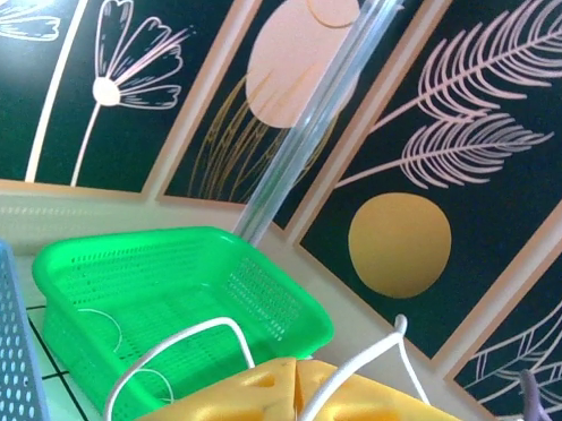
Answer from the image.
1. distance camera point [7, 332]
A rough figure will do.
About 0.41 m.
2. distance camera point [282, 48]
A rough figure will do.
About 0.69 m.
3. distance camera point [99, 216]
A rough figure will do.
About 0.64 m.
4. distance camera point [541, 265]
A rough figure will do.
About 0.63 m.
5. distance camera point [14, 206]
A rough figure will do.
About 0.54 m.
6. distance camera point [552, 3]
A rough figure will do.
About 0.63 m.
